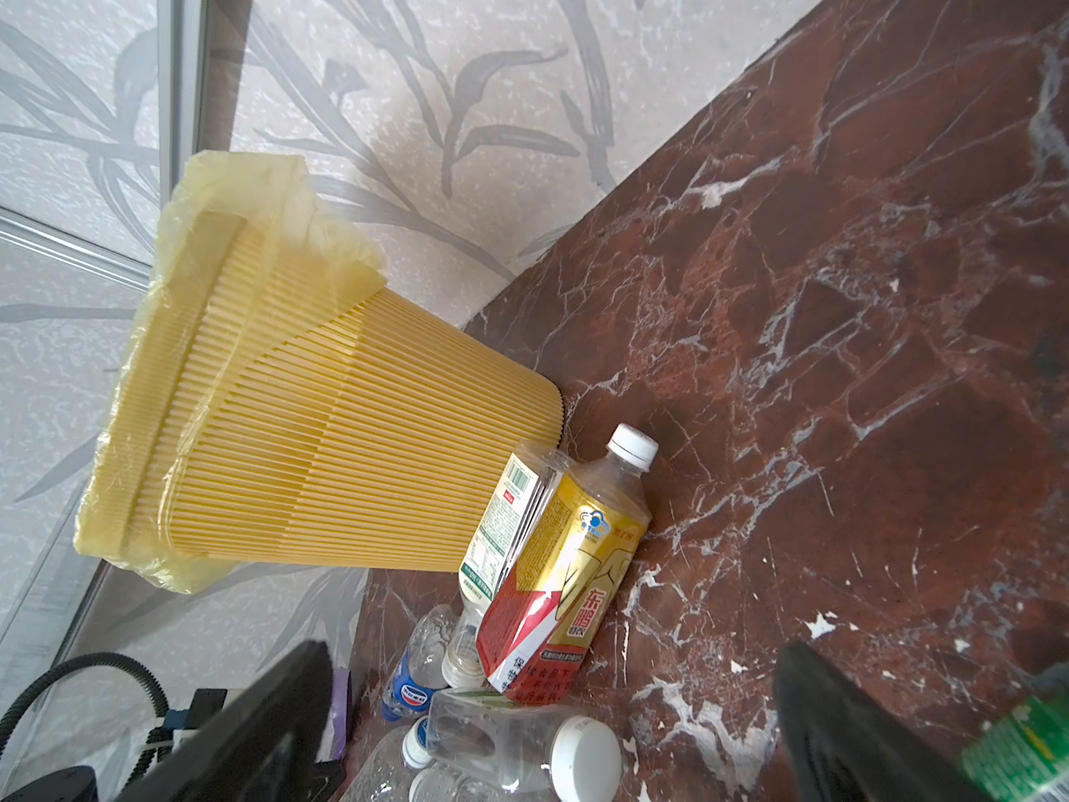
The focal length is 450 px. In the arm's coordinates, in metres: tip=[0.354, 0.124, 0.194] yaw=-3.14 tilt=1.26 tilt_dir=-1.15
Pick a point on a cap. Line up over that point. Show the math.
Cap: at (586, 747)
Going straight down, the gripper lands at: (886, 689)
Error right in the picture ≈ -0.144 m
Error up in the picture ≈ -0.021 m
Picture right, in the arm's axes = (cos(yaw), sin(yaw)) = (cos(-3.14), sin(-3.14)) = (-1.000, -0.002)
Picture up, in the arm's axes = (-sin(yaw), cos(yaw)) = (0.002, -1.000)
Move = error right × picture right + error up × picture up = -0.144 × (-1.000, -0.002) + (-0.021) × (0.002, -1.000) = (0.144, 0.021) m
New position = tip + move = (0.354, 0.124) + (0.144, 0.021) = (0.498, 0.145) m
Distance to move = √(0.144² + 0.021²) = 0.146 m
Already lined up (within 0.02 m)? 0.146 ≥ 0.02, so no
